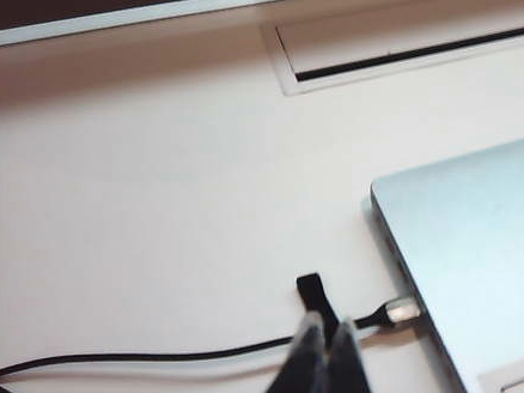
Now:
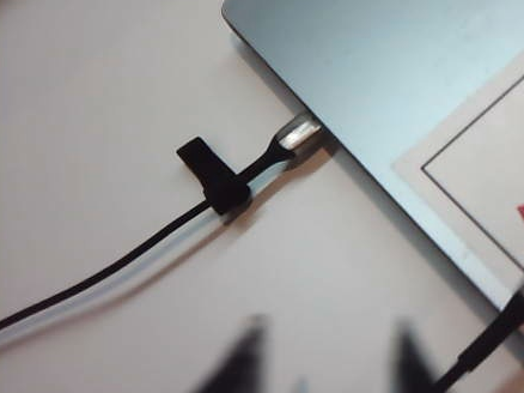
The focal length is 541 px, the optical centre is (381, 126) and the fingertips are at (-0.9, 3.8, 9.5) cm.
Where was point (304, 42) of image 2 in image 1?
[430, 241]
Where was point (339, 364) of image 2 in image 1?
out of view
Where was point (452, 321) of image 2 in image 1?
out of view
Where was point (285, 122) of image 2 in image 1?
[393, 295]
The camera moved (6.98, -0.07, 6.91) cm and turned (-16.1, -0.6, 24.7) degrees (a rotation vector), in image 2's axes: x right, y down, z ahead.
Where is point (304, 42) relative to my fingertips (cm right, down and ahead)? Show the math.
Match in image 1: (430, 241)
Lens distortion: small
Corrected for the turn = (430, 241) rotated by (16.1, 0.6, -24.7) degrees = (446, 60)
Disparity in x = 446 - 304 = 142 px
Pixels from centre = 446 - 381 = 65 px
Depth = (focal length * move right - pixels from centre * move ahead) / disparity = (541 * 6.98 - 65 * 6.91) / 142 = (3776.18 - 449.15) / 142 = 3327.03 / 142 = 23.4 cm
Right of the camera = (x - centre x) * depth / focal length = (304 - 381) * 23.4 / 541 = -3.3 cm
Down from the camera = (y - centre y) * depth / focal length = (42 - 126) * 23.4 / 541 = -3.6 cm
From the fingertips = (right, down, depth) - fingertips = (-3.3, -3.6, 23.4) - (-0.9, 3.8, 9.5) = (-2.4, -7.4, 13.9) cm
If I closed now, would that point be between the fingertips? no
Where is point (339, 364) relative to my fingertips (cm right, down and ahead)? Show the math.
Match in image 1: out of view, so can't triangulate
Depth ~ 18.6 cm
Right of the camera = (x - centre x) * depth / focal length = (339 - 381) * 18.6 / 541 = -1.4 cm
Down from the camera = (y - centre y) * depth / focal length = (364 - 126) * 18.6 / 541 = 8.2 cm
From the fingertips = (right, down, depth) - fingertips = (-1.4, 8.2, 18.6) - (-0.9, 3.8, 9.5) = (-0.5, 4.4, 9.1) cm
If I closed now, would that point be between the fingertips? no
